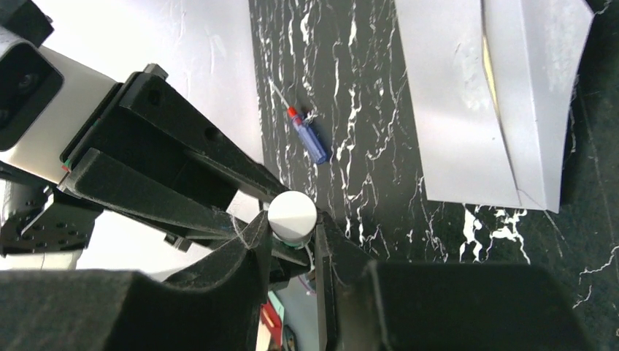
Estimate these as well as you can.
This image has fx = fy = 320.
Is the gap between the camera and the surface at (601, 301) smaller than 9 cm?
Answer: No
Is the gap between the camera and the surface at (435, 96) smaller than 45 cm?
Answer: Yes
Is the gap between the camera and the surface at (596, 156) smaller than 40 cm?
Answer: Yes
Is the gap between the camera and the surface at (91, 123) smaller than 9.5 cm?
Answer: No
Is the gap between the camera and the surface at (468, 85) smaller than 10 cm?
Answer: No
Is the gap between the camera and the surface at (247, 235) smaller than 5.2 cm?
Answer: No
